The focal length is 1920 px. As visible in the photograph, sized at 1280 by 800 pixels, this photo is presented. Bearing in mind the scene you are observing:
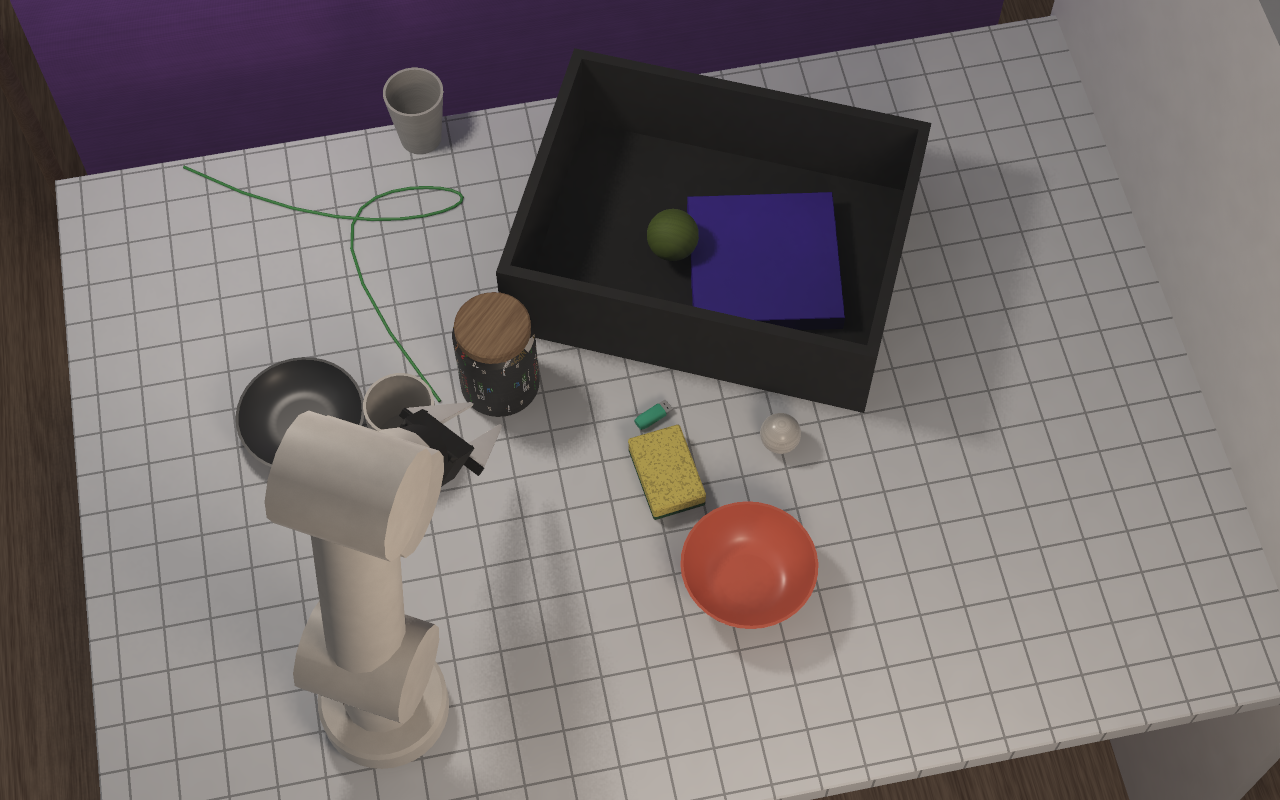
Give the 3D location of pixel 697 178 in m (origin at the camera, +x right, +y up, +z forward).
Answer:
(0.065, 0.251, 2.181)

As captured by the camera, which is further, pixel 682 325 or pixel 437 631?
pixel 682 325

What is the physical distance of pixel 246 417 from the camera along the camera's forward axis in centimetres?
202.2

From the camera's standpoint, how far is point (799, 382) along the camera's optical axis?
79.58 inches

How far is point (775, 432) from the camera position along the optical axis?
198.7cm

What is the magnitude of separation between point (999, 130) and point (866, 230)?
0.213 m

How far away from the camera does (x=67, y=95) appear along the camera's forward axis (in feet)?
7.638

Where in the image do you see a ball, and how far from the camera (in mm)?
(780, 433), 1986 mm

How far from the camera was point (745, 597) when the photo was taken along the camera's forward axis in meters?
1.940

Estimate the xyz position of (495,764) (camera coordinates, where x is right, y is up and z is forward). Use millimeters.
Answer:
(-140, -353, 1863)

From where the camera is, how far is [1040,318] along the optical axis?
209.7cm

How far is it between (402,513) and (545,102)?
0.831 meters

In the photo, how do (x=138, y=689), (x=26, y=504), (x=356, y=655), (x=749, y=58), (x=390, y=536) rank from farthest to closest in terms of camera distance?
(x=26, y=504), (x=749, y=58), (x=138, y=689), (x=356, y=655), (x=390, y=536)

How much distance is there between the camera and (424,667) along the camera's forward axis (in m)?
1.767

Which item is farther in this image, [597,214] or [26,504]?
[26,504]

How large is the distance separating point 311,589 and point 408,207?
46.9 cm

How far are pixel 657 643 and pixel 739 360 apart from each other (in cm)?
31.2

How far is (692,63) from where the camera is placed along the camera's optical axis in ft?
8.276
